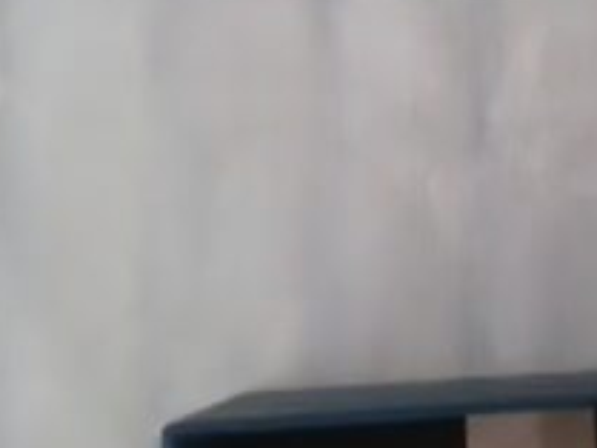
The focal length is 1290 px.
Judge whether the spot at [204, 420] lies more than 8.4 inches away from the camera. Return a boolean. true
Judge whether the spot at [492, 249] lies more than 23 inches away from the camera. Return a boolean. false
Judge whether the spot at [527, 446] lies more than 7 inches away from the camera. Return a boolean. true
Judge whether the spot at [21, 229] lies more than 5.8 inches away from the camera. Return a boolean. true
